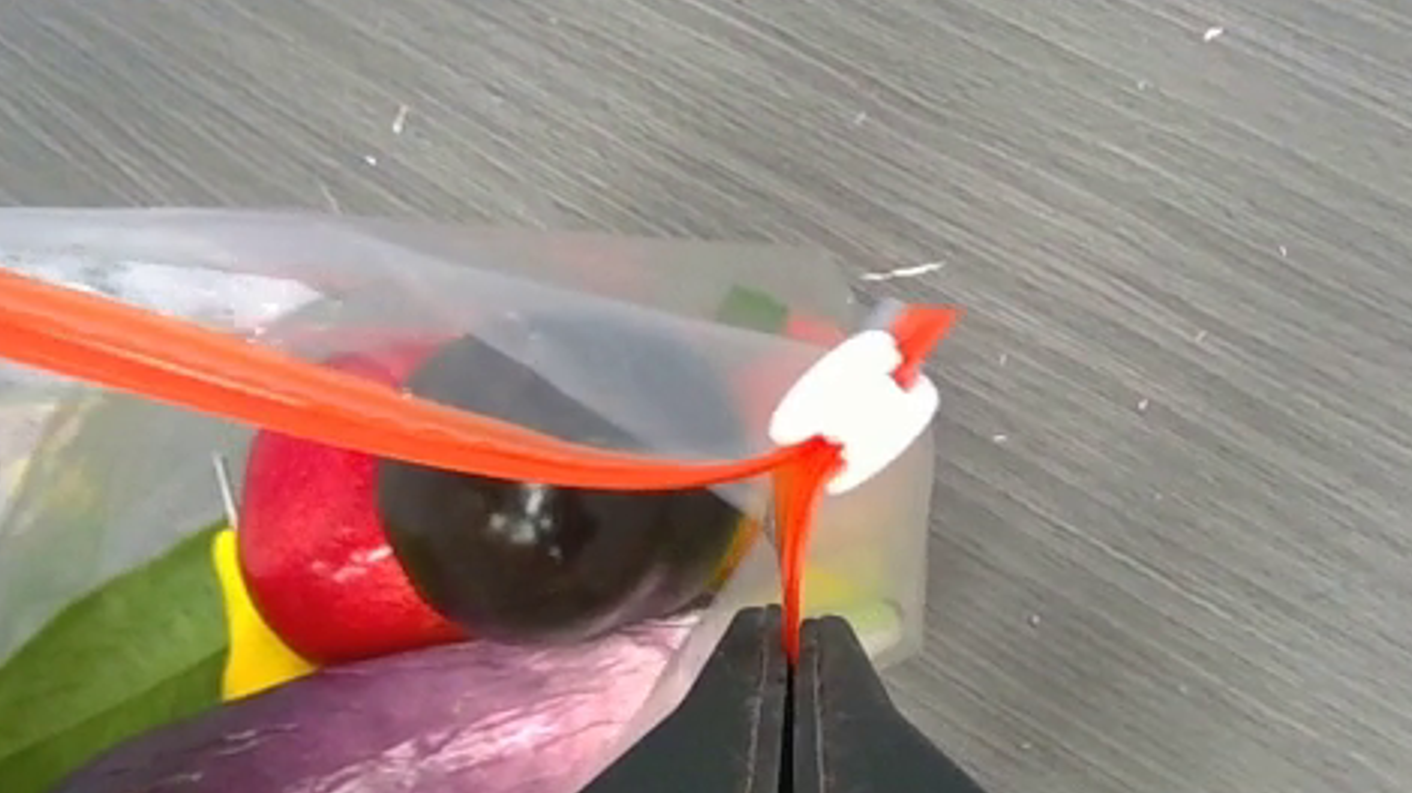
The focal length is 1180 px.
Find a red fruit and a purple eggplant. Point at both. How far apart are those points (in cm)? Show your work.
Red fruit: pixel (331, 590), depth ≈ 22.6 cm
Purple eggplant: pixel (458, 737), depth ≈ 21.1 cm
Difference across the image ≈ 3.8 cm
Depth difference = 22.6 - 21.1 = 1.5 cm
Straight-line distance = √(difference across the image² + depth difference²) = √(3.8² + 1.5²) = 4.1 cm
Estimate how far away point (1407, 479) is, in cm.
32.6
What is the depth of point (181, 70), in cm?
42.7
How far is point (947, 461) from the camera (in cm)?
34.9
